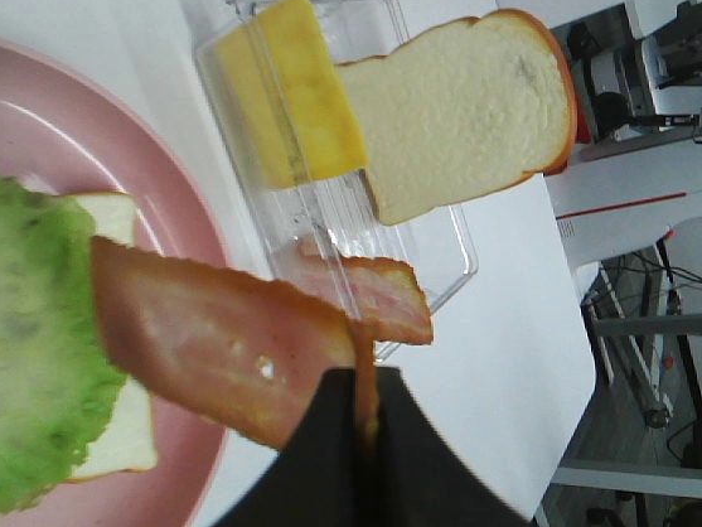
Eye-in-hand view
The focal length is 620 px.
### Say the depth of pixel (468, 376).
19.0 inches

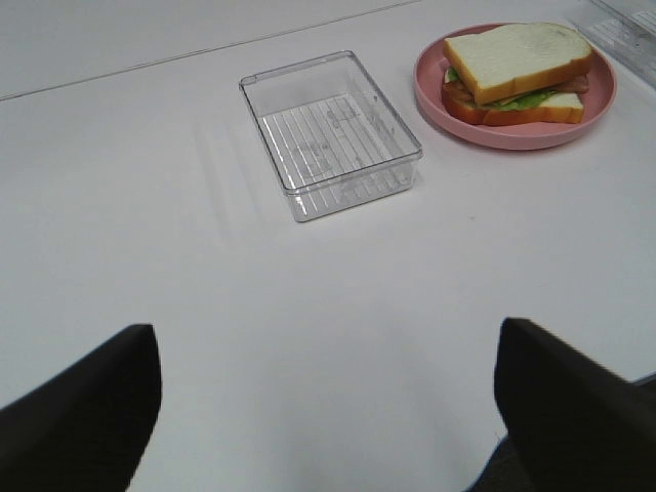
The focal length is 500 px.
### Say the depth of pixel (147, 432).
4.4 inches

